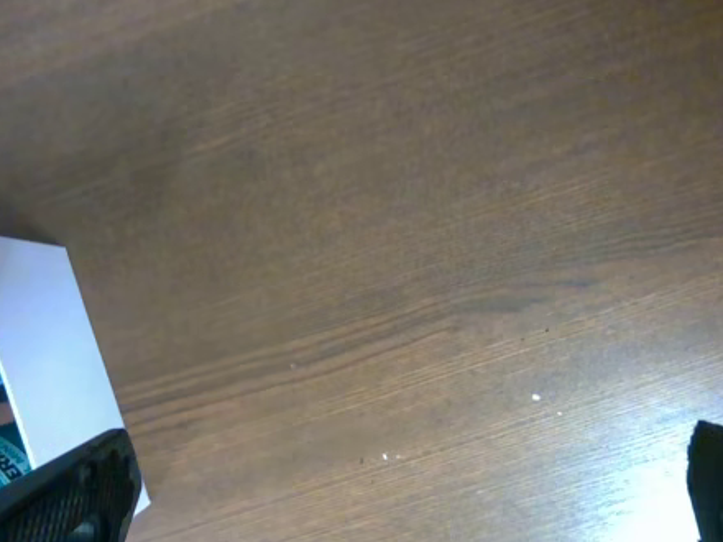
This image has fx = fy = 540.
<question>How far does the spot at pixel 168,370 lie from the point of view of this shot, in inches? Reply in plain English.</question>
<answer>The estimated depth of the spot at pixel 168,370 from the camera is 14.8 inches.</answer>
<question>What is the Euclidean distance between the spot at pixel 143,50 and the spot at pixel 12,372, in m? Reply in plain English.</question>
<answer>The distance from the spot at pixel 143,50 to the spot at pixel 12,372 is 0.238 metres.</answer>
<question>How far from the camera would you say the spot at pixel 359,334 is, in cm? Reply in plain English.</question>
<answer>From where the picture was taken, the spot at pixel 359,334 is about 36.4 centimetres away.</answer>
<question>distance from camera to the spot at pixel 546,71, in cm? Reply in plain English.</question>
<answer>The distance from the camera to the spot at pixel 546,71 is 36.4 centimetres.</answer>
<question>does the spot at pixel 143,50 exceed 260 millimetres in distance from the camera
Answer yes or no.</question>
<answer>yes</answer>
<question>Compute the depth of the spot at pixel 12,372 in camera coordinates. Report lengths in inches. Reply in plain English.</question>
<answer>The z-distance from the camera to the spot at pixel 12,372 is 11.7 inches.</answer>
